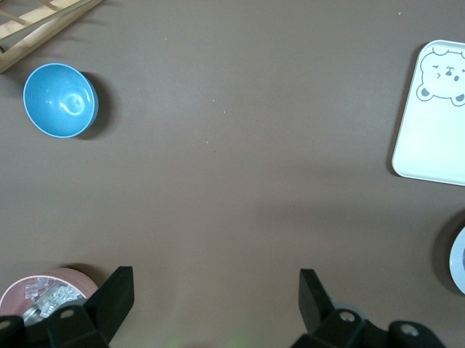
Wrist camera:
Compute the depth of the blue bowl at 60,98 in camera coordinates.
Roughly 556mm from the viewpoint.
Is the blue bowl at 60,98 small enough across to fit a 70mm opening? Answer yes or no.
No.
